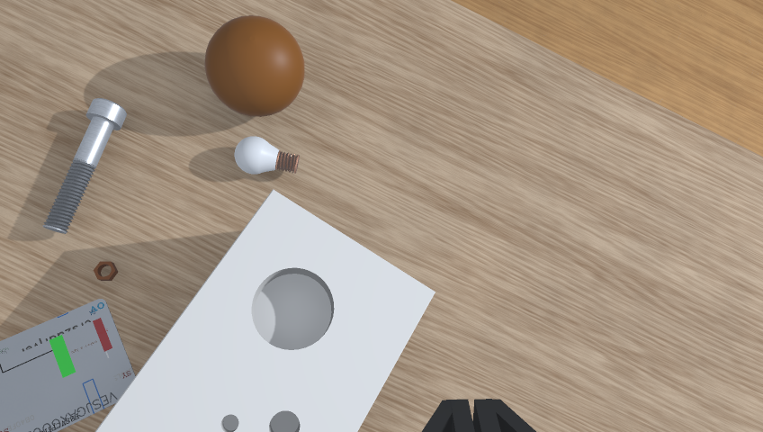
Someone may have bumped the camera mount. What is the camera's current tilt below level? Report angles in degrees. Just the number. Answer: 71
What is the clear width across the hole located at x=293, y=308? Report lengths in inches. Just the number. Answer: 1.4
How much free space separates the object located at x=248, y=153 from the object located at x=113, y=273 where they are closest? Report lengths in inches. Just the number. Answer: 3.4
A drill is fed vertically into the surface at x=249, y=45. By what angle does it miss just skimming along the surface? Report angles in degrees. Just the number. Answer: 81
